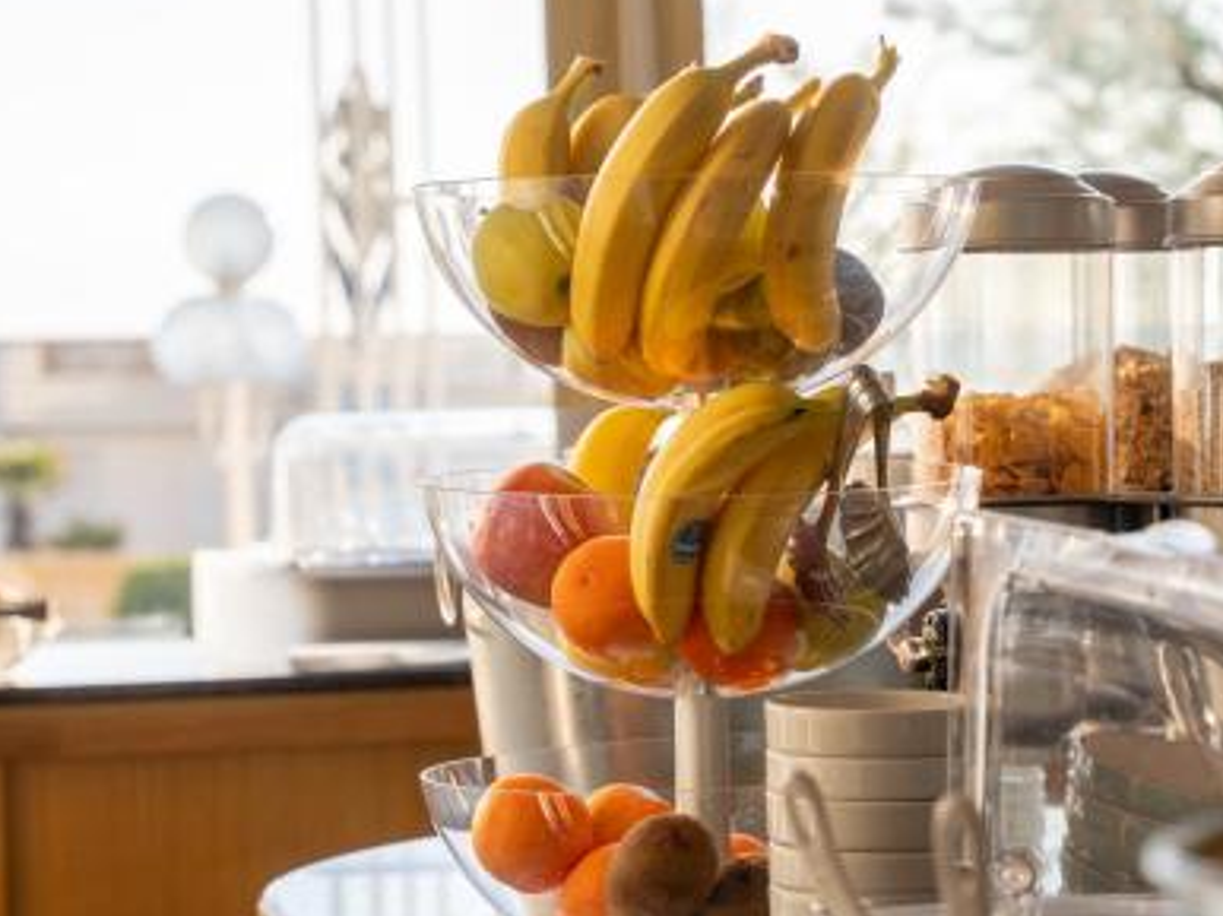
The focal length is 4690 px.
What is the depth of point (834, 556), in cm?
250.9
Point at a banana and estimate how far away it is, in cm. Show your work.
Pixel: (651, 191)
Endpoints: (575, 328), (765, 36)
Size in the image = √((765 - 575)² + (328 - 36)²) = 348 px
Actual size ≈ 18.6 cm
Depth = focal length × actual size / size in the image = 4690 × 18.6 / 348 = 250.7 cm
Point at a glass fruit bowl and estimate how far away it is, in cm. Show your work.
Pixel: (695, 277)
Endpoints: (448, 277), (948, 270)
Size in the image = √((948 - 448)² + (277 - 270)²) = 500 px
Actual size ≈ 27.4 cm
Depth = focal length × actual size / size in the image = 4690 × 27.4 / 500 = 257.0 cm
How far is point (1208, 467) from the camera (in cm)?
274.3
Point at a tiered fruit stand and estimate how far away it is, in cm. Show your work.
Pixel: (736, 400)
Endpoints: (685, 806), (730, 64)
Size in the image = √((730 - 685)² + (806 - 64)²) = 743 px
Actual size ≈ 39.9 cm
Depth = focal length × actual size / size in the image = 4690 × 39.9 / 743 = 251.9 cm
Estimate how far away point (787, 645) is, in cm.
251.3
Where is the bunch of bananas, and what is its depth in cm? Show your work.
Pixel: (685, 223)
Endpoints: (476, 274), (847, 185)
Size in the image = √((847 - 476)² + (274 - 185)²) = 382 px
Actual size ≈ 20.5 cm
Depth = focal length × actual size / size in the image = 4690 × 20.5 / 382 = 251.7 cm
